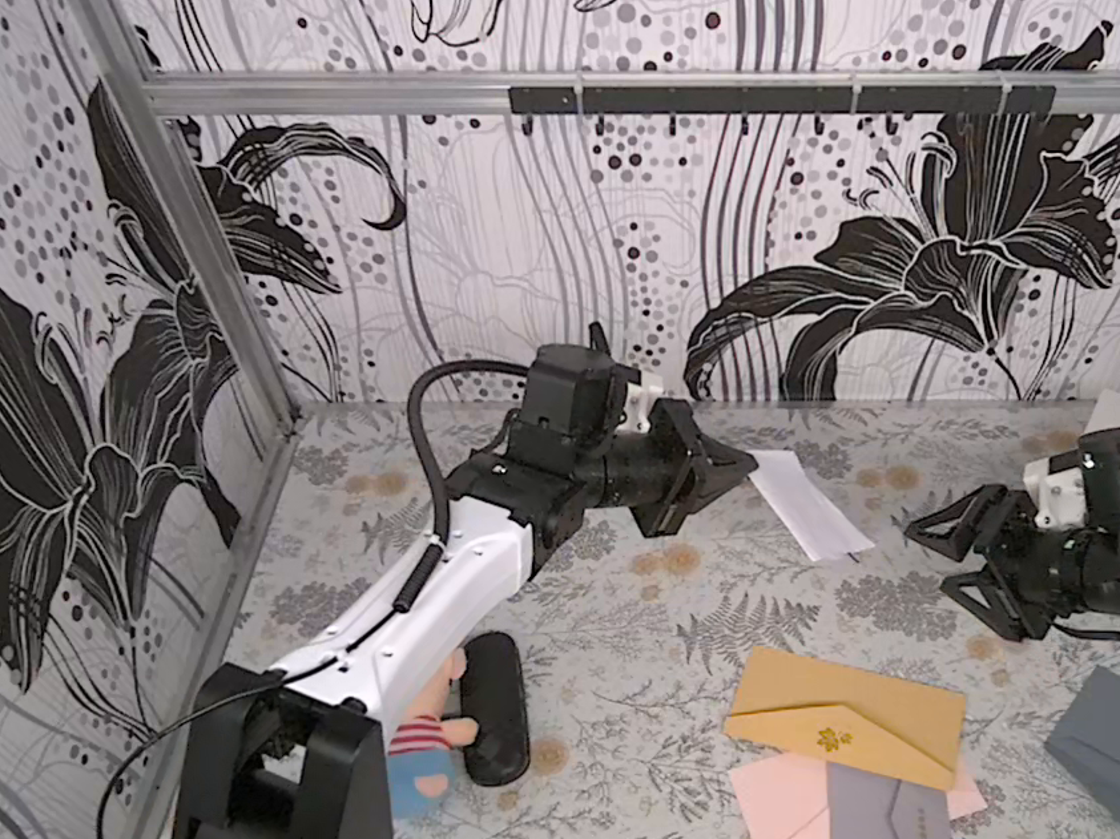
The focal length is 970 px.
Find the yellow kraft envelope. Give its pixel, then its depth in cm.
(812, 710), 95.8 cm
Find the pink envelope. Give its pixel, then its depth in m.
(785, 797), 0.912 m
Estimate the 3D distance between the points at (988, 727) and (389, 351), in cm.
82.1
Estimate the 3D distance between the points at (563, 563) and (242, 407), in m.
0.457
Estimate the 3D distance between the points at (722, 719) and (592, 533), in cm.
27.7
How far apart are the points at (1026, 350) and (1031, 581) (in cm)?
60.3
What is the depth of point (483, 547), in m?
0.589
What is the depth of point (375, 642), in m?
0.516
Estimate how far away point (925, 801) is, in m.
0.896
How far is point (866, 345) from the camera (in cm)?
120.7
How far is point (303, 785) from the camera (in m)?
0.459
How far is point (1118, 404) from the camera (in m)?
1.038
